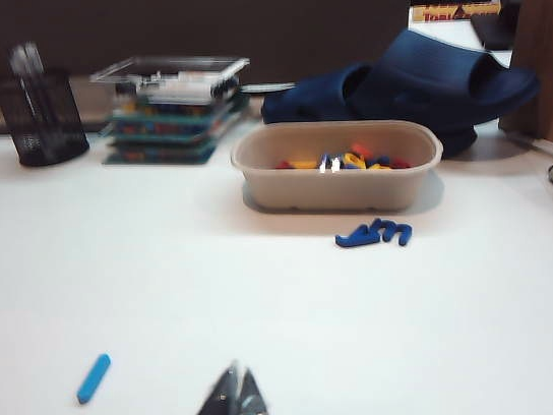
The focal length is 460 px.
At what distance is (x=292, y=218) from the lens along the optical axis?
1.382 ft

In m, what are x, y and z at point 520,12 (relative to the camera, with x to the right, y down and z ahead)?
(0.255, -0.203, 0.479)

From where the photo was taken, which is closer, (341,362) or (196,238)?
(341,362)

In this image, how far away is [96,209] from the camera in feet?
1.528

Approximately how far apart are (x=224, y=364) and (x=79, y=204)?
0.896 feet

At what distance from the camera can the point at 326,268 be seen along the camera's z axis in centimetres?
35.5

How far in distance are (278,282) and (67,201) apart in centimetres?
26.5

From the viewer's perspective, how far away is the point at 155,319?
12.69 inches

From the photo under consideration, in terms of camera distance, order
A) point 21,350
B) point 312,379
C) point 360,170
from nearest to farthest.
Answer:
point 312,379, point 21,350, point 360,170

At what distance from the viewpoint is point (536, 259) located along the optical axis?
0.345m

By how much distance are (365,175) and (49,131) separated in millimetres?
392

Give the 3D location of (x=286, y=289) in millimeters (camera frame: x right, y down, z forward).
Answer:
(7, 60, 338)

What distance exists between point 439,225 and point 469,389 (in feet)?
0.540

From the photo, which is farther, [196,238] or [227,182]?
[227,182]

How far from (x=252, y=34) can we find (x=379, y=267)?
44.5 centimetres

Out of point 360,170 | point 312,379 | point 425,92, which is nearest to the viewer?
point 312,379

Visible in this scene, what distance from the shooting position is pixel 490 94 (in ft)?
1.513

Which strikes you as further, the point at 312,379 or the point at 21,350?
the point at 21,350

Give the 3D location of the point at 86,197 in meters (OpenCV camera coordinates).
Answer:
(-0.198, -0.010, 0.487)

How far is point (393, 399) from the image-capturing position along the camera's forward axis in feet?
0.835

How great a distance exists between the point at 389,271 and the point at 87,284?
232mm

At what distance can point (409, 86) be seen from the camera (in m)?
0.469

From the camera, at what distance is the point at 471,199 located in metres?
0.424
